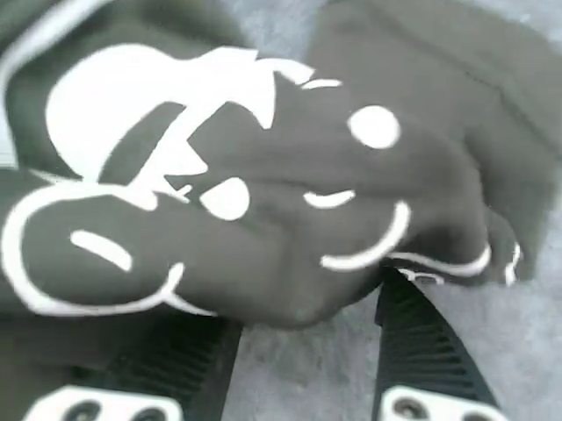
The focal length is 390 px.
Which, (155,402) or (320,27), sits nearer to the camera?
(155,402)

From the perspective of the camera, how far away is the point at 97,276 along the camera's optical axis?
0.065 meters

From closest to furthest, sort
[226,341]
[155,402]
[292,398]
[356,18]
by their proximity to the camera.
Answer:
[155,402] < [226,341] < [356,18] < [292,398]

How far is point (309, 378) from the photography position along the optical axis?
0.143m

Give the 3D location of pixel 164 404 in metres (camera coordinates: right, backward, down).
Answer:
(-0.024, -0.075, 0.037)

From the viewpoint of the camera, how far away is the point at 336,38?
0.398ft

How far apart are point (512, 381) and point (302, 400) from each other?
0.082 m

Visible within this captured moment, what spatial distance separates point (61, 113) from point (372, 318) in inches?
4.53

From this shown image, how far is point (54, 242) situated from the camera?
0.062 m

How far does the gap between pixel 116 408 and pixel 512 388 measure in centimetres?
14.8

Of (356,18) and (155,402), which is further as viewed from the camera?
(356,18)

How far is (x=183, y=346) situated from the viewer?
0.093 meters

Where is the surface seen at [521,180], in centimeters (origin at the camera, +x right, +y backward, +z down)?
(7.6, -13.1, -1.0)

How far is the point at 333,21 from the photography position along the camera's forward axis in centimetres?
12.3

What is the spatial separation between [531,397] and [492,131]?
107 millimetres

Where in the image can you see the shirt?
(229, 184)

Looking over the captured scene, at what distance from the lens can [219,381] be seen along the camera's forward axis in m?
0.094

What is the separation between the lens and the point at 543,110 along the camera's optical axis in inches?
5.35
